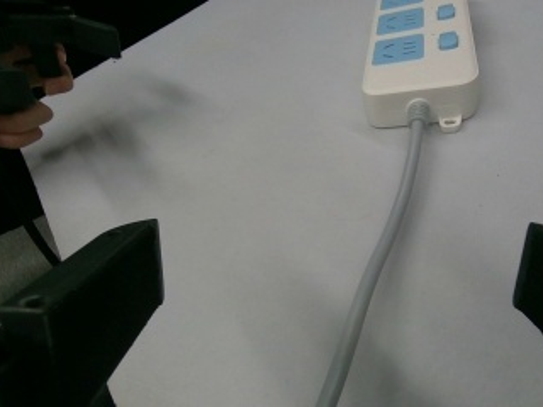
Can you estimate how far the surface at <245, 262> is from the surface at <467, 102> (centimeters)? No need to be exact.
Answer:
Around 16cm, point to point.
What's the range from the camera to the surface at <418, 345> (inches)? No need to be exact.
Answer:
The depth is 6in.
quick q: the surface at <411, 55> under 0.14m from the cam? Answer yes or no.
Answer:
no
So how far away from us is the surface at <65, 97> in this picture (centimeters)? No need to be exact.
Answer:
The camera is 50cm from the surface at <65, 97>.
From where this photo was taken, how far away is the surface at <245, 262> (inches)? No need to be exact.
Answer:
Looks like 9in.
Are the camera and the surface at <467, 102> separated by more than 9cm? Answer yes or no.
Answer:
yes
